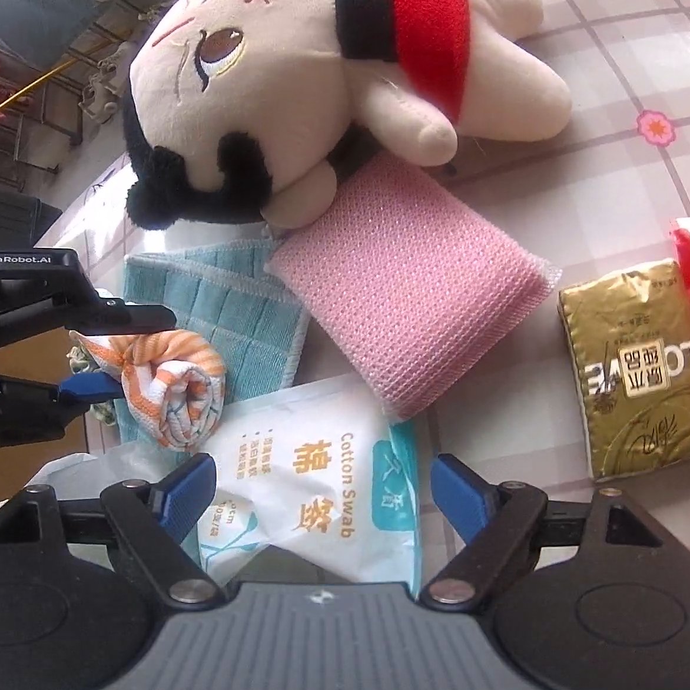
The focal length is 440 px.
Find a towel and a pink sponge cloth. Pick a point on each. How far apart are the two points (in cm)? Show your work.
Towel: pixel (175, 383), depth ≈ 21.6 cm
Pink sponge cloth: pixel (410, 295), depth ≈ 16.5 cm
Offset in the image plane ≈ 11.3 cm
Depth offset = 21.6 − 16.5 = 5.1 cm
Total distance = √(offset in the image plane² + depth offset²) = √(11.3² + 5.1²) = 12.4 cm
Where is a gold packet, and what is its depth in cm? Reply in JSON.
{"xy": [634, 365], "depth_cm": 13.0}
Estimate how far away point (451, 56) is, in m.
0.138
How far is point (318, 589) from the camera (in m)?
0.064
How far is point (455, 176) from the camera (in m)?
0.191
